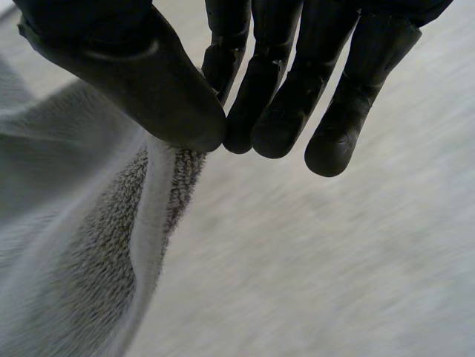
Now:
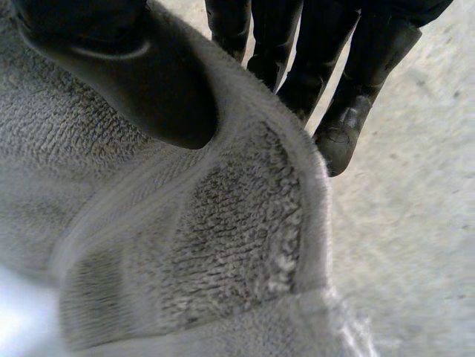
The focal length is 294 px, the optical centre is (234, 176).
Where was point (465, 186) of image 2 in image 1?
[386, 320]
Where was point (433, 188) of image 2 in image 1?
[354, 325]
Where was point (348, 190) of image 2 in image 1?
[262, 334]
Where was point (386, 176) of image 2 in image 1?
[302, 313]
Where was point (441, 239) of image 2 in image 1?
out of view
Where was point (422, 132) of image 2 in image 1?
[332, 259]
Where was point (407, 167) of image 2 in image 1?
[323, 301]
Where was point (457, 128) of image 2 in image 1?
[364, 253]
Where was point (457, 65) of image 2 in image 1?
[352, 189]
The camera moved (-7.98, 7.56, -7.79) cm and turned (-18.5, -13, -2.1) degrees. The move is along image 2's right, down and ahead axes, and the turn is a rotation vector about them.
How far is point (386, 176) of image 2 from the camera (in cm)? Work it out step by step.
Match in image 1: (302, 313)
Lens distortion: small
Corrected for the turn = (302, 313) rotated by (18.5, 13, 2.1) degrees = (364, 219)
Shift in y = 219 - 176 = 43 px
Pixels from centre = 219 - 176 = 43 px
Depth = (focal length * move down - pixels from centre * move ahead) / shift = (294 * 7.56 - 43 * (-7.79)) / 43 = (2222.64 - (-334.97)) / 43 = 2557.61 / 43 = 59.5 cm
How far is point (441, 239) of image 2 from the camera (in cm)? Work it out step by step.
Match in image 1: out of view, so can't triangulate
Depth ≈ 55.6 cm
